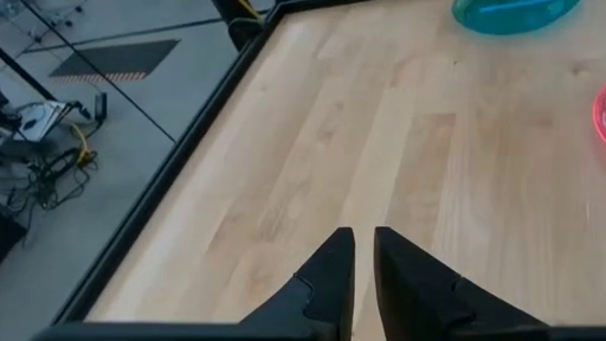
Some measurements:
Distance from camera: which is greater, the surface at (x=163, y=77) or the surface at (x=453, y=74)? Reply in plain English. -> The more distant is the surface at (x=163, y=77).
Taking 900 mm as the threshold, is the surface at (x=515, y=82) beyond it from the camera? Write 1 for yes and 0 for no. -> 0
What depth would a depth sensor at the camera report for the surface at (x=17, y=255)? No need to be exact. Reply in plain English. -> 2108 mm or so.
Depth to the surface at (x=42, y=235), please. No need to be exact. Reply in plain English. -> That's 2144 mm.
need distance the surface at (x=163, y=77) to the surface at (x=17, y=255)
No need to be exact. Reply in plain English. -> It's about 1455 mm.
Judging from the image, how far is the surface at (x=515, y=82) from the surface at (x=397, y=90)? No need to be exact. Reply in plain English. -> That's roughly 134 mm.
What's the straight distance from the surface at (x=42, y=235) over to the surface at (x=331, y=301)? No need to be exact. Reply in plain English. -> ~2539 mm
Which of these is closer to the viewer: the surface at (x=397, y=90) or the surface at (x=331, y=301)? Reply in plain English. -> The nearer one is the surface at (x=331, y=301).
